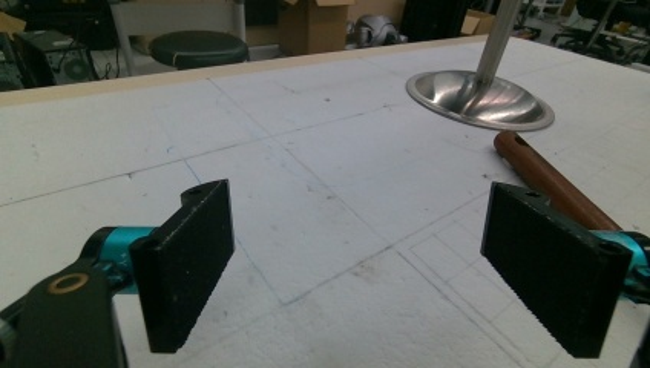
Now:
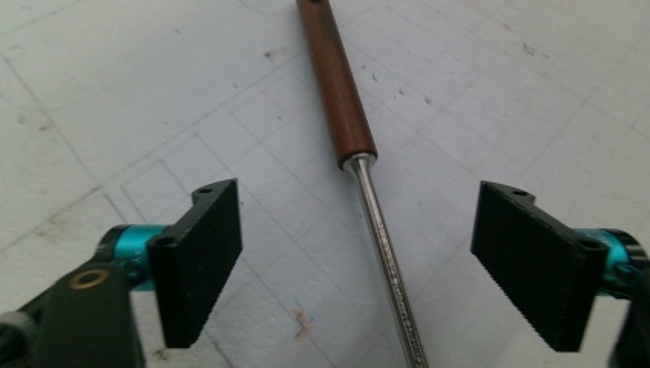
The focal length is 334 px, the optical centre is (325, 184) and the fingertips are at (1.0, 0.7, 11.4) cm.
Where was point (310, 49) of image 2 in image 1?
[519, 176]
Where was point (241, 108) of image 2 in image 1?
[482, 208]
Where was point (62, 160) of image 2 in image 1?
[352, 221]
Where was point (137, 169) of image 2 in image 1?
[417, 238]
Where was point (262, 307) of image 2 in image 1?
out of view
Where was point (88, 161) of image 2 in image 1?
[374, 226]
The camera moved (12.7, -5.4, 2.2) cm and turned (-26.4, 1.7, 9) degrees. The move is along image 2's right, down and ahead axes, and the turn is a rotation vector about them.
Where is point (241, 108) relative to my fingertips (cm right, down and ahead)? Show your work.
In image 1: (482, 208)
Lens distortion: small
With the camera's turn undone = (482, 208) rotated by (26.4, -1.7, -9) degrees = (473, 21)
Parallax in x = 473 − 241 = 232 px
Pixels from centre = 473 − 325 = 148 px
Depth = (focal length × move right − pixels from centre × move ahead) / parallax = (334 × 12.7 − 148 × 2.2) / 232 = (4241.8 − 325.6) / 232 = 3916.2 / 232 = 16.9 cm
Right of the camera = (x − centre x) × depth / focal length = (241 − 325) × 16.9 / 334 = -4.3 cm
Down from the camera = (y − centre y) × depth / focal length = (108 − 184) × 16.9 / 334 = -3.8 cm
From the fingertips = (right, down, depth) − fingertips = (-4.3, -3.8, 16.9) − (1.0, 0.7, 11.4) = (-5.3, -4.5, 5.5) cm
Between the fingers? no
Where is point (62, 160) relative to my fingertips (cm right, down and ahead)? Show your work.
In image 1: (352, 221)
Lens distortion: small
With the camera's turn undone = (352, 221) rotated by (26.4, -1.7, -9) degrees = (336, 58)
Parallax in x = 336 − 62 = 274 px
Pixels from centre = 336 − 325 = 11 px
Depth = (focal length × move right − pixels from centre × move ahead) / parallax = (334 × 12.7 − 11 × 2.2) / 274 = (4241.8 − 24.2) / 274 = 4217.6 / 274 = 15.4 cm
Right of the camera ≈ -12.3 cm
Down from the camera ≈ -1.1 cm
From the fingertips = (right, down, depth) − fingertips = (-12.3, -1.1, 15.4) − (1.0, 0.7, 11.4) = (-13.3, -1.8, 4.0) cm
Between the fingers? no
